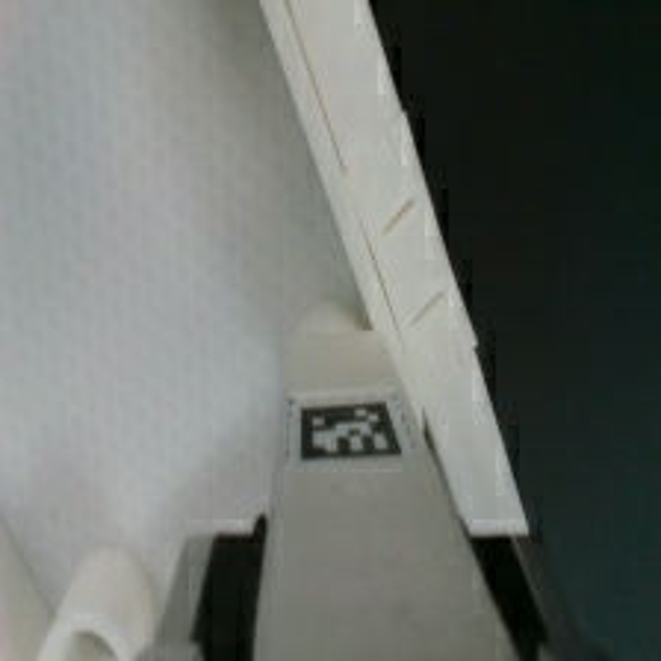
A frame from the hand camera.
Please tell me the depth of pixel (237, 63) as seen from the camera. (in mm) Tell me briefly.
Somewhere near 163mm.

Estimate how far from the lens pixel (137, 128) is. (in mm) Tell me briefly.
Looks like 163mm.

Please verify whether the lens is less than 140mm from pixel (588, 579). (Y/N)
N

